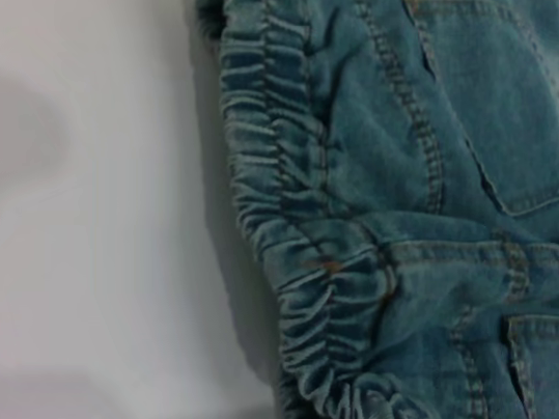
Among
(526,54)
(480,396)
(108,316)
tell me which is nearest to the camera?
(108,316)

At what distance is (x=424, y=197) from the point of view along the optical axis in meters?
0.341

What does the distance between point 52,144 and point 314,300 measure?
4.89 inches

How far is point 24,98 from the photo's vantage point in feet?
0.816

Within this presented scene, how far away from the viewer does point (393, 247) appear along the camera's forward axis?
0.972ft

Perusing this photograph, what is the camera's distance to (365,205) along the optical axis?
0.317m

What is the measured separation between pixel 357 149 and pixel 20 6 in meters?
0.165

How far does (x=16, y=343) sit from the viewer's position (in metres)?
0.223

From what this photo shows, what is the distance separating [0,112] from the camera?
0.793 feet

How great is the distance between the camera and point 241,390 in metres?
0.271

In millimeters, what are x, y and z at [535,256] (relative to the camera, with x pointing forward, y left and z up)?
(356, -143, -26)

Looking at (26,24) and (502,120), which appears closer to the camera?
(26,24)

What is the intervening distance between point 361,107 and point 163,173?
0.375 feet

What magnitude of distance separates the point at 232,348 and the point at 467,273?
0.124 m

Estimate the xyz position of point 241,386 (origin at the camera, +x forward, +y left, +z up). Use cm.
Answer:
(27.1, 1.6, -7.6)

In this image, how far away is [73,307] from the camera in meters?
0.238

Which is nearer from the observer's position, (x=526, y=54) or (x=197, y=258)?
(x=197, y=258)

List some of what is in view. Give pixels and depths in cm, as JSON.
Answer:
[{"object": "gathered waistband", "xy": [298, 260], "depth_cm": 27.3}]
